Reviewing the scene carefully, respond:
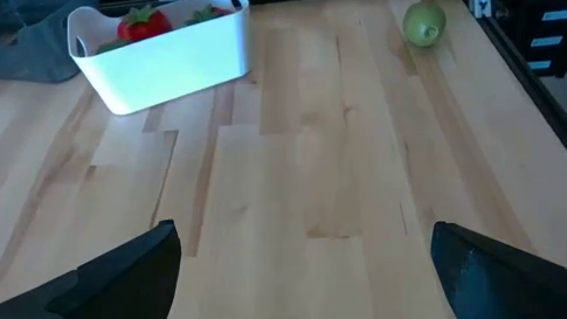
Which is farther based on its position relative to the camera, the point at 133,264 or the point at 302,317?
the point at 302,317

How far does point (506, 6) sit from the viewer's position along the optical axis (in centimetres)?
61.5

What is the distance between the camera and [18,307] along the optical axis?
0.192 feet

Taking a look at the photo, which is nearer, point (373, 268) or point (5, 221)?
point (373, 268)

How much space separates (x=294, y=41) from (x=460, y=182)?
0.955ft

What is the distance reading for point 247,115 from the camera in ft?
1.362

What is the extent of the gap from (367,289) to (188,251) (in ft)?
0.468

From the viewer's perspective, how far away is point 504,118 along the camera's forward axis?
37.2 centimetres

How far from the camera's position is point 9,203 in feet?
1.174

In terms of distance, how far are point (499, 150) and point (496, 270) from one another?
0.308m

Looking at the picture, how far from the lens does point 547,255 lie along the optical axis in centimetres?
27.3

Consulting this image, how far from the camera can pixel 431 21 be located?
444 mm

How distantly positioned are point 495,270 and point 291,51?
445 millimetres

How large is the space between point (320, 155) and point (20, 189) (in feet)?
0.987

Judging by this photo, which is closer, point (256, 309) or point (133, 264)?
point (133, 264)

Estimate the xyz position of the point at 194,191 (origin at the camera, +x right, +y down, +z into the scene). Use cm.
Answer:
(-8.2, 2.9, 34.7)

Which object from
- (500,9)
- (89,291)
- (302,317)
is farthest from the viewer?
(500,9)

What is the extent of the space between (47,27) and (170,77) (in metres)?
0.175

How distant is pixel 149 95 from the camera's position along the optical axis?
431 mm

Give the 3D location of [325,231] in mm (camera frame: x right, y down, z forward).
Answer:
(34, 59, 305)

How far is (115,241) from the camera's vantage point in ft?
1.038

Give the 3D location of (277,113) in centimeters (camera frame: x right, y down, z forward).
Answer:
(-0.7, -4.9, 41.0)

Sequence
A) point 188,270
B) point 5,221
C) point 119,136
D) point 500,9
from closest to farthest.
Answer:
point 188,270 < point 5,221 < point 119,136 < point 500,9
